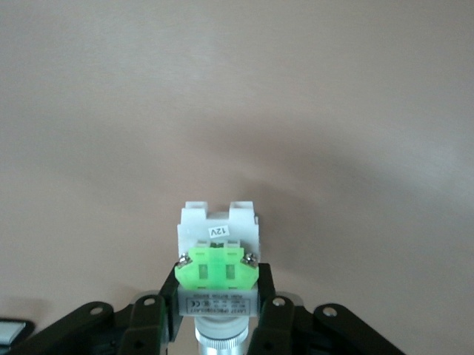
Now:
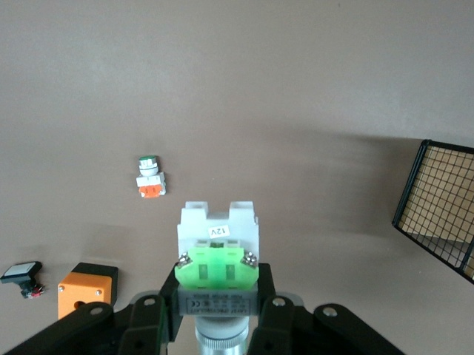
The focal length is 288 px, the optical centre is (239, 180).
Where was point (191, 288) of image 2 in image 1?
moved
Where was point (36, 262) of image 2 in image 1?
[27, 324]
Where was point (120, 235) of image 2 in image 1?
hidden
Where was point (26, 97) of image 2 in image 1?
[75, 77]
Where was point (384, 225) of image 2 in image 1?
out of view
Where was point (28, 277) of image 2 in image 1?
[9, 349]
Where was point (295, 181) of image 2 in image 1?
[454, 296]
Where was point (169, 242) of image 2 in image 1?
hidden
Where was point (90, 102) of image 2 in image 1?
[175, 108]
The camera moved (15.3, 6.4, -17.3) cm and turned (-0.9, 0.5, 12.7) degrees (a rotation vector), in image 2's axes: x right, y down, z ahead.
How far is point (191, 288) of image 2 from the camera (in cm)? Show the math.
Same point in image 1: it moved, so can't triangulate
Depth by eye ≈ 13.3 cm
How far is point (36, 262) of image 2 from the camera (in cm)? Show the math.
Same point in image 1: (27, 324)
Lens distortion: small
Corrected for the turn = (27, 324) rotated by (0.9, -0.5, -12.7) degrees = (61, 362)
Shift in y = 362 - 262 = 100 px
Pixels from centre = 362 - 180 = 182 px
Depth = (focal length · move down - pixels from centre · move ahead) / shift = (288 · 6.4 - 182 · (-17.3)) / 100 = (1843.2 - (-3148.6)) / 100 = 4991.8 / 100 = 49.9 cm
